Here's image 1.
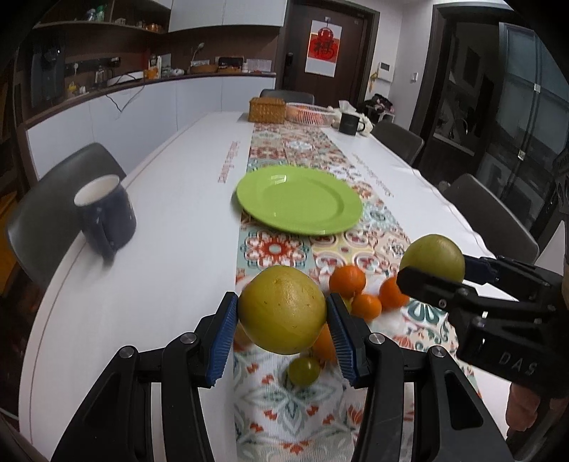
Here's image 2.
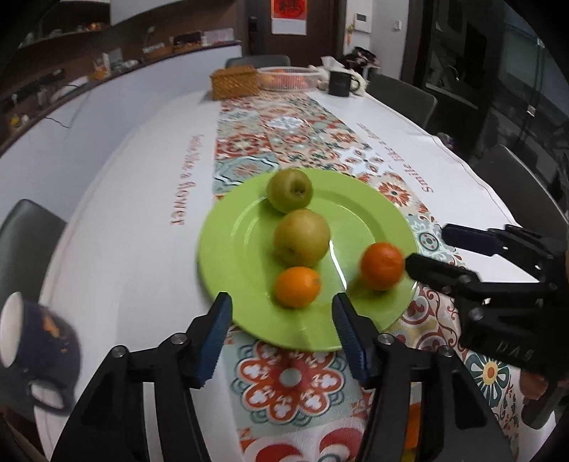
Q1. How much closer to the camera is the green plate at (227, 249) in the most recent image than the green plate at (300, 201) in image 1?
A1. 6.9in

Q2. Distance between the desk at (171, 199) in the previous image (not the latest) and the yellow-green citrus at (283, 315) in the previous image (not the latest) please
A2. around 13.4in

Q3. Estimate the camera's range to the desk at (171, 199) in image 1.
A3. around 13.9in

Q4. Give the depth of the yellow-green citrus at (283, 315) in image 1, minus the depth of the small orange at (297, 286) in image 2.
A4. -2.4in

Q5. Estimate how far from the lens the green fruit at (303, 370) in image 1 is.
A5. around 6.2in

